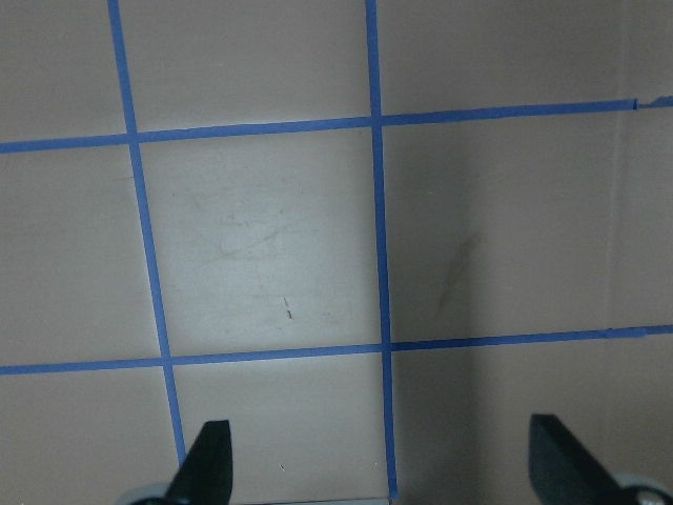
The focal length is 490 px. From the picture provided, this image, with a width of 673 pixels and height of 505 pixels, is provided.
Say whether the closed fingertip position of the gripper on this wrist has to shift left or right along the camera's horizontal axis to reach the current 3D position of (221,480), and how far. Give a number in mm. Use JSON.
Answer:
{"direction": "left", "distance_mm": 45}

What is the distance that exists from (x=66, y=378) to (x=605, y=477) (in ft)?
1.86

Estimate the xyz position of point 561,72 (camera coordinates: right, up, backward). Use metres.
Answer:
(0.213, 0.176, -0.469)

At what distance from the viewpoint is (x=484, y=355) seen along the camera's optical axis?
536mm

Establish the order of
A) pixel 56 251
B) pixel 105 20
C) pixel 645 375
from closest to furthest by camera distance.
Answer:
pixel 105 20
pixel 56 251
pixel 645 375

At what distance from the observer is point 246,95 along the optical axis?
0.47 m

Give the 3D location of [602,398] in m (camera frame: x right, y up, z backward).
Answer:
(0.296, -0.162, -0.549)

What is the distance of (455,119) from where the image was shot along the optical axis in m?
0.48

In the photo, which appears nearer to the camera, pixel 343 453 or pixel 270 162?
pixel 270 162

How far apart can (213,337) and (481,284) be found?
29.2cm

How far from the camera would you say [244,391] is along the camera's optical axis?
0.54m

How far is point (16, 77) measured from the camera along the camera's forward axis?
46.7cm

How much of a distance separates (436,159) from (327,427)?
1.049 ft

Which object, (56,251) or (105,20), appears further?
(56,251)

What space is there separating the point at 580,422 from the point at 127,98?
0.60 m

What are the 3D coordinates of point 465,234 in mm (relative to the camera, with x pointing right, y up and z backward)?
(130, 21, -505)

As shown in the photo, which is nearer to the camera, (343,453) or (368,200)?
(368,200)

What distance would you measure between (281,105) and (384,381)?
0.31 meters

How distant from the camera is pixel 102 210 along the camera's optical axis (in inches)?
19.58

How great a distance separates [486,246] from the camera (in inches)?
20.00

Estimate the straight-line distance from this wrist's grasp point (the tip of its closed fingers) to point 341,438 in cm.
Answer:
42.6

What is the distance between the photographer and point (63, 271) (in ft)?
1.68

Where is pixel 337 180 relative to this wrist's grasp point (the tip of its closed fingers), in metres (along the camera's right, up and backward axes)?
(-0.015, 0.132, -0.331)

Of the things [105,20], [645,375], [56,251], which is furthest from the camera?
[645,375]

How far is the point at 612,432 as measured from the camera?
0.56 m

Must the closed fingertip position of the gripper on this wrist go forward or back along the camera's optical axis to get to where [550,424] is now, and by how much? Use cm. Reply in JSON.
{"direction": "back", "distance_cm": 2.5}

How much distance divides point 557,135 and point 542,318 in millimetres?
192
